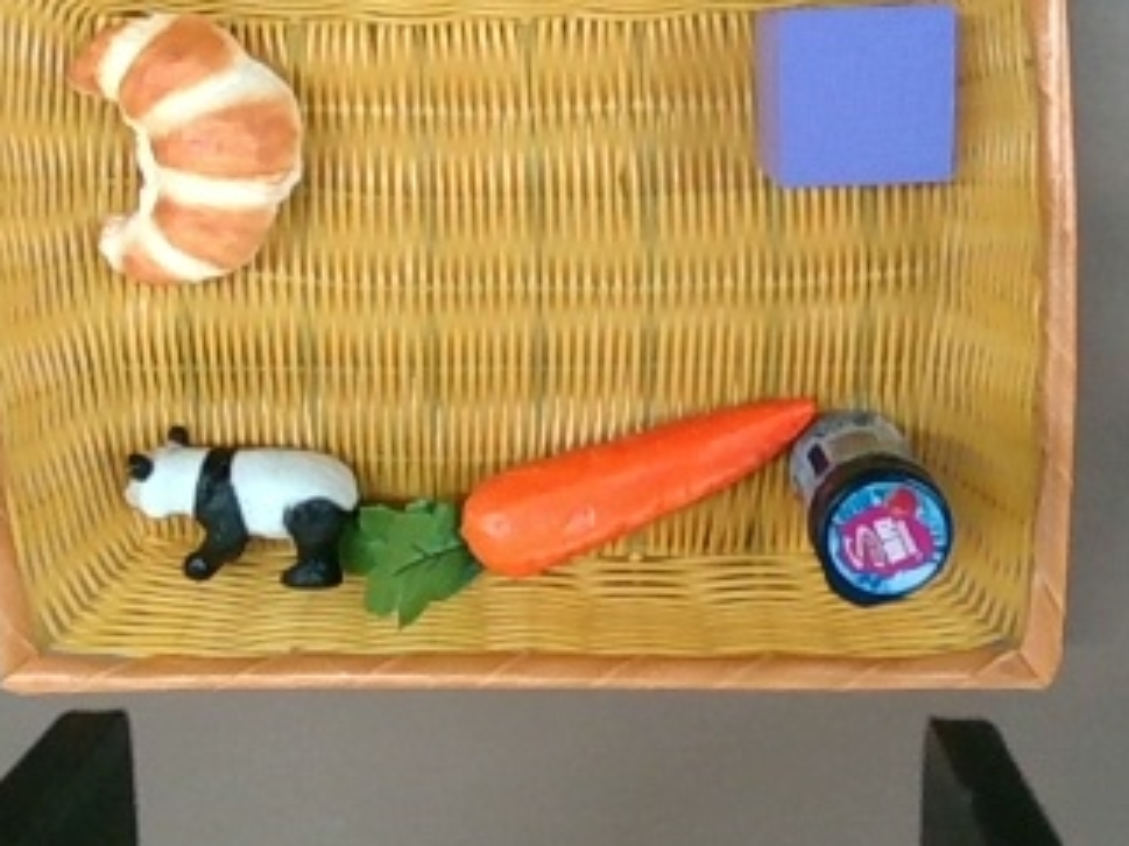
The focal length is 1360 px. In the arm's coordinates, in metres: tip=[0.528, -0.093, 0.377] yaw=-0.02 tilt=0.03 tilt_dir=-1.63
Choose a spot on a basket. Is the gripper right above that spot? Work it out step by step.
Basket: pixel (536, 253)
Where the gripper would land: (588, 333)
Offset right in the picture ≈ -0.020 m
Offset up in the picture ≈ 0.033 m
Picture right, in the arm's axes = (cos(yaw), sin(yaw)) = (cos(-0.02), sin(-0.02)) = (1.000, -0.020)
Picture up, in the arm's axes = (-sin(yaw), cos(yaw)) = (0.020, 1.000)
Move = offset right · picture right + offset up · picture up = -0.020 · (1.000, -0.020) + 0.033 · (0.020, 1.000) = (-0.019, 0.033) m
New position = tip + move = (0.528, -0.093) + (-0.019, 0.033) = (0.509, -0.060) m
Distance to move = √((-0.019)² + 0.033²) = 0.038 m
Lined up (within 0.02 m)? 0.038 ≥ 0.02, so no
